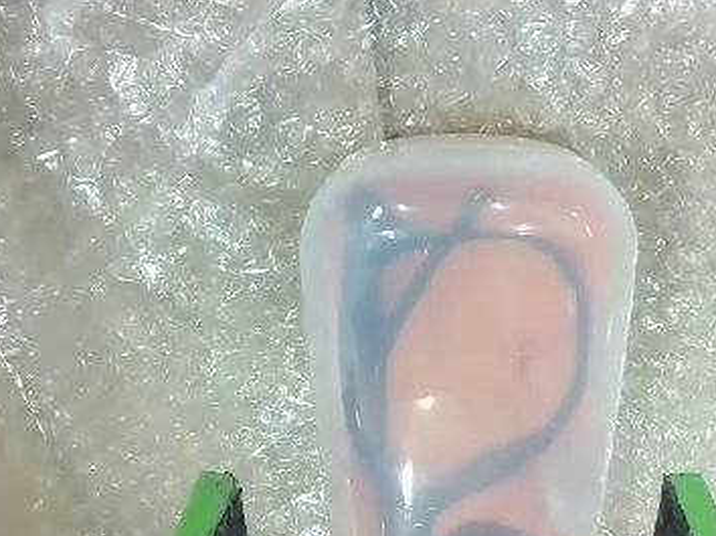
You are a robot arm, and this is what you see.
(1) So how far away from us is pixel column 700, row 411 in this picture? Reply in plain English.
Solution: I'd estimate 150 millimetres.
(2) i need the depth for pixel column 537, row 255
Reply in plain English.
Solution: Pixel column 537, row 255 sits about 138 millimetres away.
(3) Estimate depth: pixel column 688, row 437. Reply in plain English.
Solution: Somewhere near 154 millimetres.
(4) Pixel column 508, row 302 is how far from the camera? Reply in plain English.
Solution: It's roughly 142 millimetres from the lens.
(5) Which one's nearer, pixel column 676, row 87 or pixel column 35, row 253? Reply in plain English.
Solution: Pixel column 676, row 87 is closest.
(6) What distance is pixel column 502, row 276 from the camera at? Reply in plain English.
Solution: The depth is 141 millimetres.
